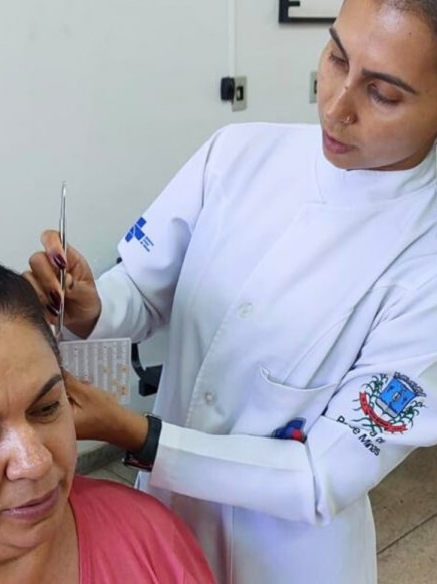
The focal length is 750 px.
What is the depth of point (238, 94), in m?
2.54
